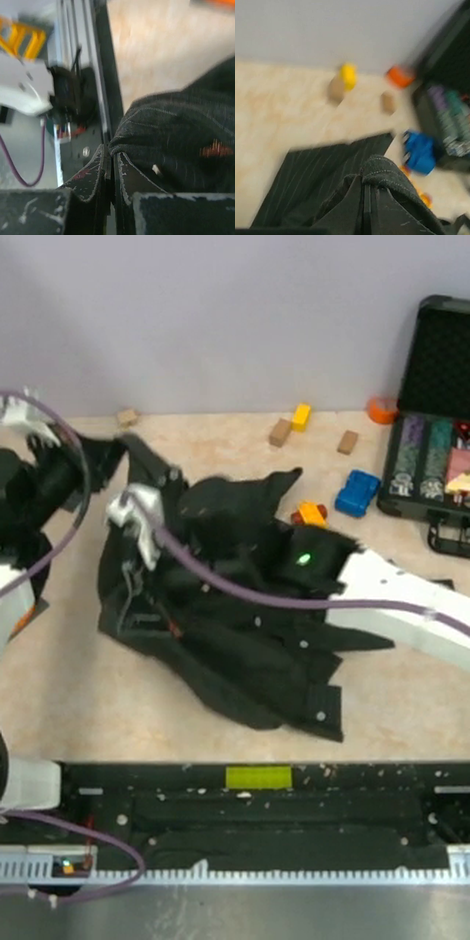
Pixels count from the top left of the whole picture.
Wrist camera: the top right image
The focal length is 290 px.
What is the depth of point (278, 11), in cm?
45.0
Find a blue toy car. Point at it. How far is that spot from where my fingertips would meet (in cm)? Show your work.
Where the fingertips would meet: at (369, 181), depth ≈ 14.9 cm
Blue toy car: at (419, 151), depth ≈ 56.8 cm
Forward = object depth - fingertip depth = 56.8 - 14.9 = 41.9 cm
Right of the fingertips ≈ 9.8 cm
Down from the fingertips ≈ -0.4 cm
Straight-line distance = sqrt(forward^2 + right^2 + down^2) = sqrt(41.9^2 + 9.8^2 + (-0.4)^2) = 43.0 cm
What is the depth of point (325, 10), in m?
0.48
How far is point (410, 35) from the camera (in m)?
0.62
